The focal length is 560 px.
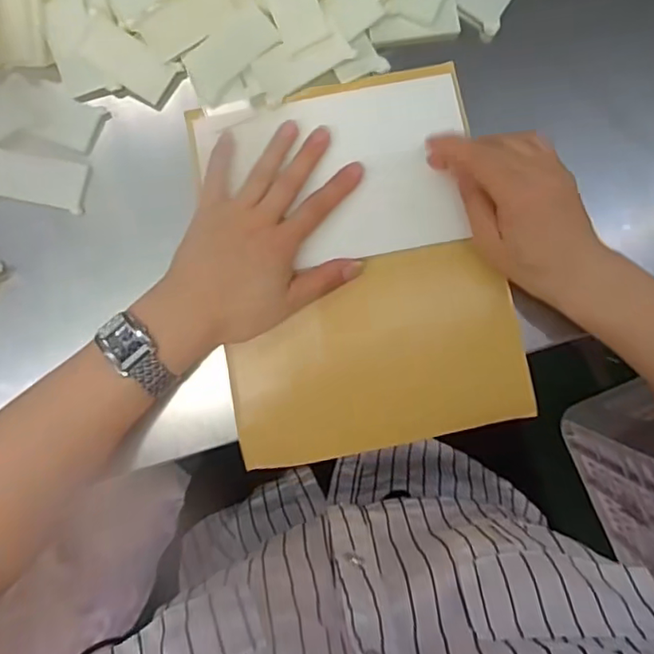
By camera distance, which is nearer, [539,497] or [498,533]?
[498,533]

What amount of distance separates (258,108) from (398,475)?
1.038 feet

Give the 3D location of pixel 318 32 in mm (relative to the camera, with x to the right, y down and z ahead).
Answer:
(-6, -218, 374)

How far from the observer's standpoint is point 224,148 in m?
0.390

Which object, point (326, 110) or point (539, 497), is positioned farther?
point (539, 497)

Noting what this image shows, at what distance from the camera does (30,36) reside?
1.207ft

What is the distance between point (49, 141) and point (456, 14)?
0.325 metres

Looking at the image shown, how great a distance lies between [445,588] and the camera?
308 millimetres

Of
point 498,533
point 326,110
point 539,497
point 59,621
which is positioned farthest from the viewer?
point 539,497

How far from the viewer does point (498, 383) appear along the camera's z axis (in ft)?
1.353

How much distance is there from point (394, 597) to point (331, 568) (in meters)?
0.040

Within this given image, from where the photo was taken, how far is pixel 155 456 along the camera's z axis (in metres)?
0.401

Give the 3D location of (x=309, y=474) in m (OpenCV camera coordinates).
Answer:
(-0.016, 0.115, 0.501)

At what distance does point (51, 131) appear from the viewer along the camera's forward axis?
391 millimetres

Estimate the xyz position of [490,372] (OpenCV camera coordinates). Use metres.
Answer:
(0.115, 0.026, 0.412)

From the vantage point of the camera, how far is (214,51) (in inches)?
14.89

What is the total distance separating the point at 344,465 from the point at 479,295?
19.1 centimetres

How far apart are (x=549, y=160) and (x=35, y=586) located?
834 mm

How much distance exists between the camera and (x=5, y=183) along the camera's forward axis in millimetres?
391

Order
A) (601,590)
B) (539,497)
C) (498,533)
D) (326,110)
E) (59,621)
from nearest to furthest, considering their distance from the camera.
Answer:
(601,590) < (498,533) < (326,110) < (59,621) < (539,497)

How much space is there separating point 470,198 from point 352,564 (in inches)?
9.11

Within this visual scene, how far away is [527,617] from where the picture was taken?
288 mm

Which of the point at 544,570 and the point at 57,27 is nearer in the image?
the point at 544,570
